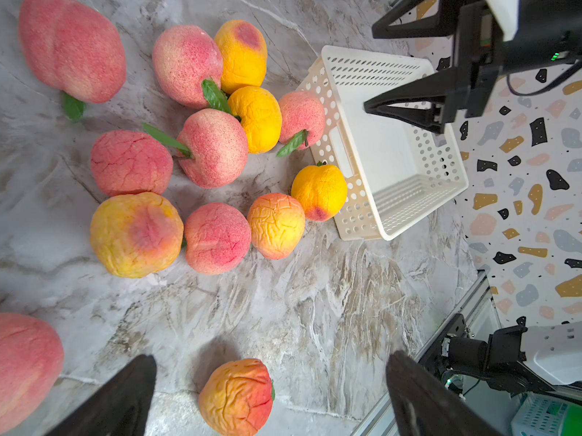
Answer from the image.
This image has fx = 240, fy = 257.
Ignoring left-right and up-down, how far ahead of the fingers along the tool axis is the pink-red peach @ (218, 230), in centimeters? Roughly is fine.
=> about 13 centimeters
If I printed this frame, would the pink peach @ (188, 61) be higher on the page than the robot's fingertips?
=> yes
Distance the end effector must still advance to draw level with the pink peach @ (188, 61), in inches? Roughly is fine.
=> about 8 inches
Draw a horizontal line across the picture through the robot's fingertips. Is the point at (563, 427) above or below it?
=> below
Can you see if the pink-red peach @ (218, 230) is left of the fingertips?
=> yes
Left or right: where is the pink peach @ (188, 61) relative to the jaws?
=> left
